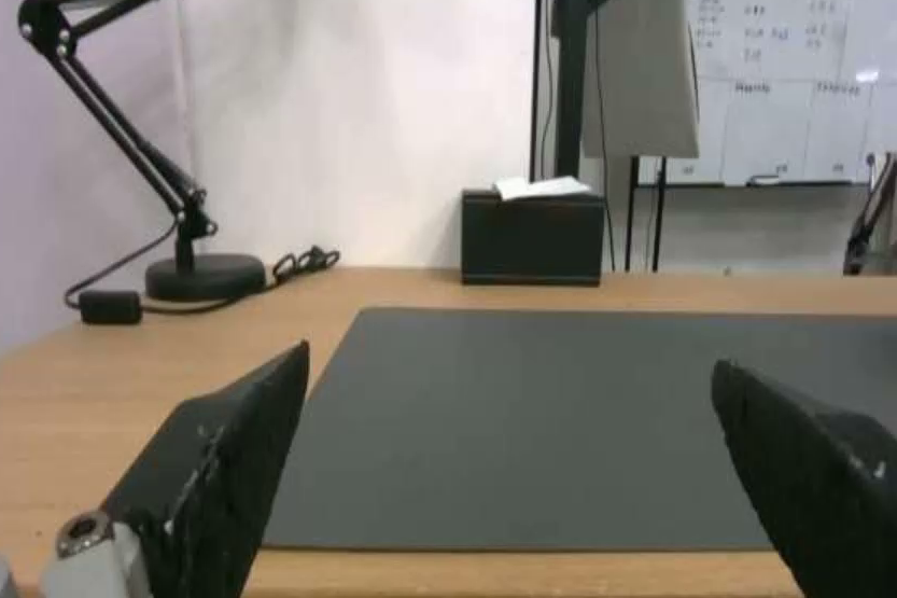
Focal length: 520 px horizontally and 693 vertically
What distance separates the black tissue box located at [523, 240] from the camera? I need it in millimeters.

Depth: 738 mm.

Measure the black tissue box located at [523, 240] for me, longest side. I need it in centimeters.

Maybe 19.9 cm.

